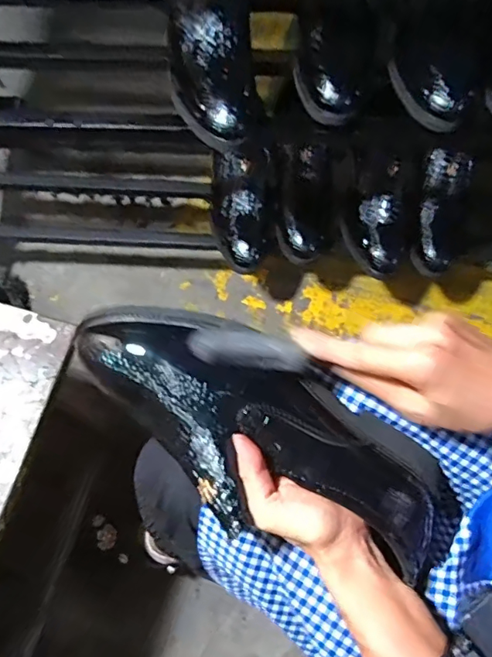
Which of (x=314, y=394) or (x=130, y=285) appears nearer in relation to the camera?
(x=314, y=394)

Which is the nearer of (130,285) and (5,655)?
(5,655)

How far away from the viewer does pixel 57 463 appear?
684mm

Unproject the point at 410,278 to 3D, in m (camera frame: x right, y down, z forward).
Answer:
(0.306, -0.080, 0.944)

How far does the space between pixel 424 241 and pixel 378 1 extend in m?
0.32

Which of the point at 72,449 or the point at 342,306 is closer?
the point at 72,449

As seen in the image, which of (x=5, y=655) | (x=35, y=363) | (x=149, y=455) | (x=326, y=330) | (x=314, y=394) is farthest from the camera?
(x=326, y=330)

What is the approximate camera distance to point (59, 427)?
0.69 m

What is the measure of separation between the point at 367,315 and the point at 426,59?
40.6 cm

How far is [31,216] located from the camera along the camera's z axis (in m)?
1.00

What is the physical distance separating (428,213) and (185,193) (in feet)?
1.31

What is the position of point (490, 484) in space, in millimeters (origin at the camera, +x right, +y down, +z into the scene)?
(182, 118, 347)

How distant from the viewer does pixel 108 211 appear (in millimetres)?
1024

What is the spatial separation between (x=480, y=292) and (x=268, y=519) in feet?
2.61

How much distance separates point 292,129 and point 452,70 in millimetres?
201

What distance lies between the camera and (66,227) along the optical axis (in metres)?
1.02

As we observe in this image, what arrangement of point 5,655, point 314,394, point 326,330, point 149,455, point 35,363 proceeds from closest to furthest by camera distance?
point 314,394, point 149,455, point 35,363, point 5,655, point 326,330

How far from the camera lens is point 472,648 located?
26.6 centimetres

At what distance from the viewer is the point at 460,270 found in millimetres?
950

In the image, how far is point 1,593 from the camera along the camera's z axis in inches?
28.55

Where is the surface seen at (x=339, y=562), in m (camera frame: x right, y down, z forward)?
(0.061, 0.152, 0.293)

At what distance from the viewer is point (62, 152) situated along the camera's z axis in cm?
98.0

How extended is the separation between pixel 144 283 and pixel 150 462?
59.3 cm
